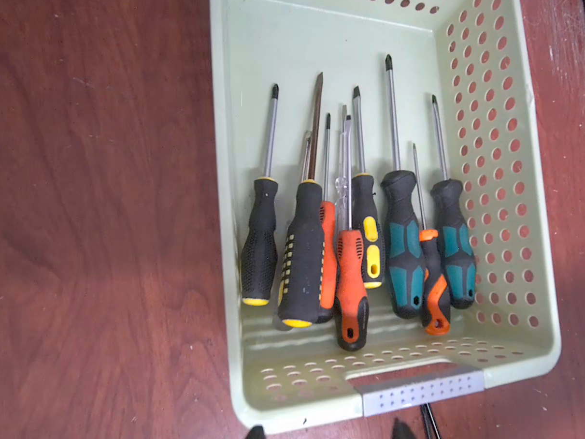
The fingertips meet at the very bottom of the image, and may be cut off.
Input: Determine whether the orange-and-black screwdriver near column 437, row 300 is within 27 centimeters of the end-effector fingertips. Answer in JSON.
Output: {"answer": true}
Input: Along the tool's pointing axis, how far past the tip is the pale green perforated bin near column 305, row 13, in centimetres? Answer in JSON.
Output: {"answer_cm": 26.7}
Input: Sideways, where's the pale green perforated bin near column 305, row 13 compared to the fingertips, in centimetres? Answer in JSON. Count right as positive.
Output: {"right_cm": -2.4}
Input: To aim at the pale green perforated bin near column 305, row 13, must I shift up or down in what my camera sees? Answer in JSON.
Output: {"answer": "up"}
